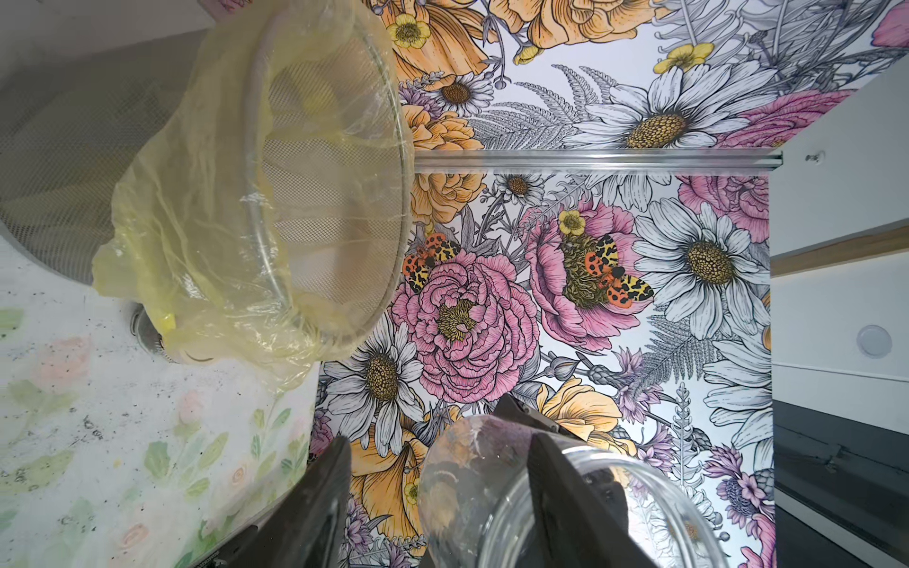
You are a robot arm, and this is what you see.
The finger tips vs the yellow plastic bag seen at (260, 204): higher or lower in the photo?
lower
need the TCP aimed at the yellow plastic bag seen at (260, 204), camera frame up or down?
up
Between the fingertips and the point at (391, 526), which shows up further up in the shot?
the fingertips
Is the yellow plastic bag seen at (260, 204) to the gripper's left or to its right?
left
